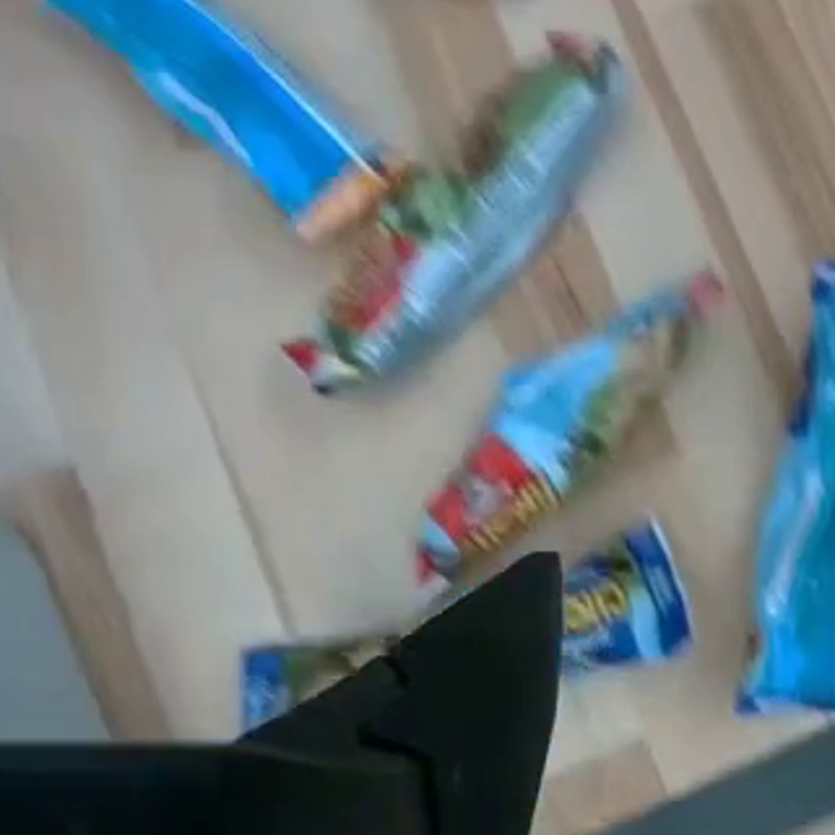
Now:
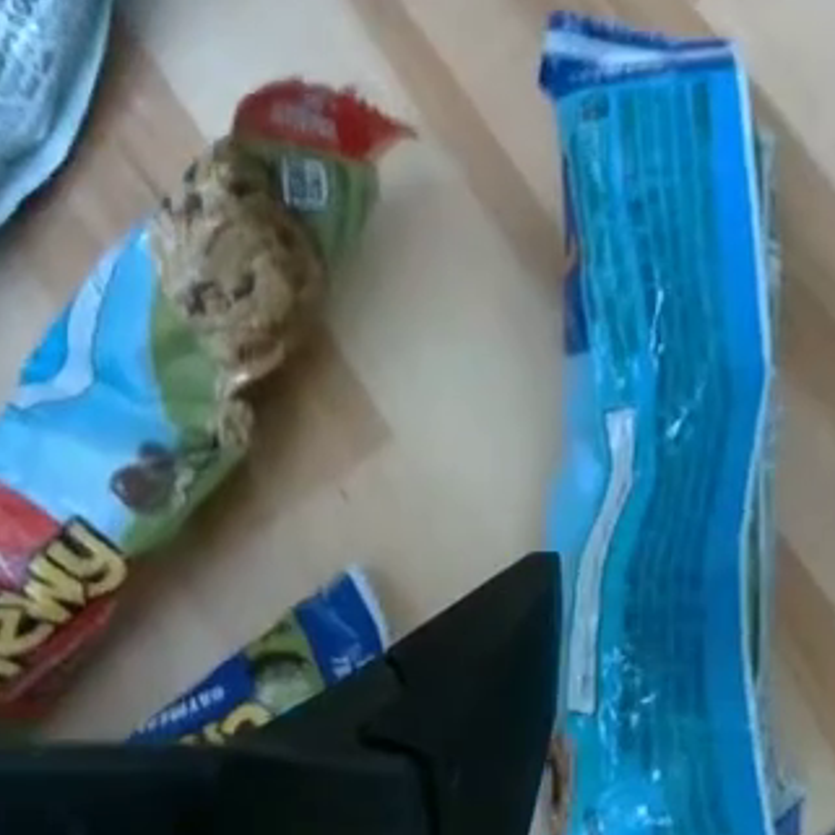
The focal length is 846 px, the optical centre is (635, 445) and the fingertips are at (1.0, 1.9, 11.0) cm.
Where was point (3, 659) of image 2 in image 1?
[497, 535]
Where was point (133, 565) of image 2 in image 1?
[561, 500]
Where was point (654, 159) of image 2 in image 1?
out of view
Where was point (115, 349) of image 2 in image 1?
[572, 390]
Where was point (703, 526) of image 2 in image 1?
out of view
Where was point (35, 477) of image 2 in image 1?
[522, 445]
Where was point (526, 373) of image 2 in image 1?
[753, 430]
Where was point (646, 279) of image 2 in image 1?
out of view
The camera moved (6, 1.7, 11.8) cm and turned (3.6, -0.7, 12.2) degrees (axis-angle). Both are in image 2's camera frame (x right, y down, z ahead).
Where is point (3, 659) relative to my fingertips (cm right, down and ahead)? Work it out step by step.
Same point in image 1: (497, 535)
Lens distortion: small
Corrected for the turn = (497, 535) rotated by (-3.6, 0.7, -12.2) degrees = (534, 615)
Shift in x = 534 - 3 = 531 px
Pixels from centre = 534 - 635 = -101 px
Depth = (focal length * move right - pixels from centre * move ahead) / shift = (846 * 6 - (-101) * 11.8) / 531 = (5076 - (-1191.8)) / 531 = 6267.8 / 531 = 11.8 cm
Right of the camera = (x - centre x) * depth / focal length = (3 - 635) * 11.8 / 846 = -8.8 cm
Down from the camera = (y - centre y) * depth / focal length = (659 - 445) * 11.8 / 846 = 3.0 cm
Offset = (right, down, depth) - fingertips = (-8.8, 3.0, 11.8) - (1.0, 1.9, 11.0) = (-9.8, 1.1, 0.8) cm
Between the fingers? no
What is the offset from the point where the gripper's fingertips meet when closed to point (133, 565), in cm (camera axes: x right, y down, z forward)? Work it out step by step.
Same point in image 1: (561, 500)
Lens distortion: small
Corrected for the turn = (561, 500) rotated by (-3.6, 0.7, -12.2) degrees = (590, 567)
Shift in x = 590 - 133 = 457 px
Pixels from centre = 590 - 635 = -45 px
Depth = (focal length * move right - pixels from centre * move ahead) / shift = (846 * 6 - (-45) * 11.8) / 457 = (5076 - (-531)) / 457 = 5607 / 457 = 12.3 cm
Right of the camera = (x - centre x) * depth / focal length = (133 - 635) * 12.3 / 846 = -7.3 cm
Down from the camera = (y - centre y) * depth / focal length = (565 - 445) * 12.3 / 846 = 1.7 cm
Offset = (right, down, depth) - fingertips = (-7.3, 1.7, 12.3) - (1.0, 1.9, 11.0) = (-8.3, -0.2, 1.3) cm
Between the fingers? no
